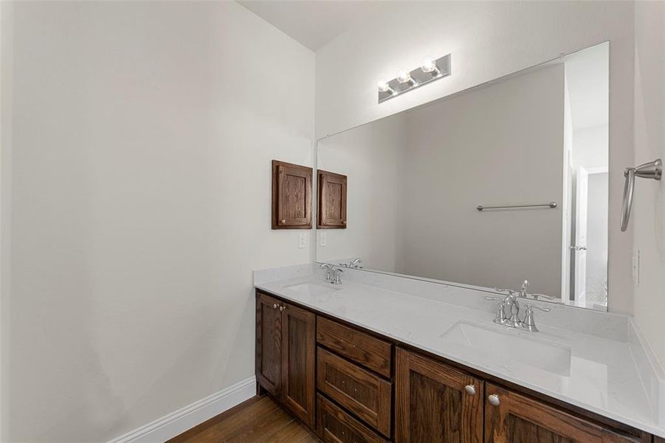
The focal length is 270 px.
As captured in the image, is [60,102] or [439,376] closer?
[439,376]

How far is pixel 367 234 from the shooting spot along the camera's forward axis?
1.97 m

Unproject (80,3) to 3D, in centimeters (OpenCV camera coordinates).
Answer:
(-119, -103, 128)

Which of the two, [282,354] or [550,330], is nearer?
[550,330]

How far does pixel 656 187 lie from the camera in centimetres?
73

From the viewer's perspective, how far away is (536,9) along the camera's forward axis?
4.01 ft

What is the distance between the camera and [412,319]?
1265 mm

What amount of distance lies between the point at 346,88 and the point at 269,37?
69 cm

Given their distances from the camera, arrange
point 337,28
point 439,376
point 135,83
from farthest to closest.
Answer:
point 337,28 > point 135,83 > point 439,376

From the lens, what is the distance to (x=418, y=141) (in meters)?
1.68

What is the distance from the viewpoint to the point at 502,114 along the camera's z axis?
1.35m

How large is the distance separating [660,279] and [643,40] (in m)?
0.79

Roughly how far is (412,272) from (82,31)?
212cm

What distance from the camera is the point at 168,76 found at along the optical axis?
61.2 inches

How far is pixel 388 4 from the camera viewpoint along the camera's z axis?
1.79 metres

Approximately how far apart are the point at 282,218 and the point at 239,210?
33cm

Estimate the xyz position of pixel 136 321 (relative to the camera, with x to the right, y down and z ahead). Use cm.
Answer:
(-105, 54, 144)

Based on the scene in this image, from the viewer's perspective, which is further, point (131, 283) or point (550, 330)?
point (131, 283)

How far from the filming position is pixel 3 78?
3.61 ft

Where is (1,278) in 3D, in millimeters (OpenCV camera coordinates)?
(-1356, 234, 1103)

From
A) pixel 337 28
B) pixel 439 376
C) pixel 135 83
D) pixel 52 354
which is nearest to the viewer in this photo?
pixel 439 376

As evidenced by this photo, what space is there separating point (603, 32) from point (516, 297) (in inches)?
44.7

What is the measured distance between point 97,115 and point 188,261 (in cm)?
87
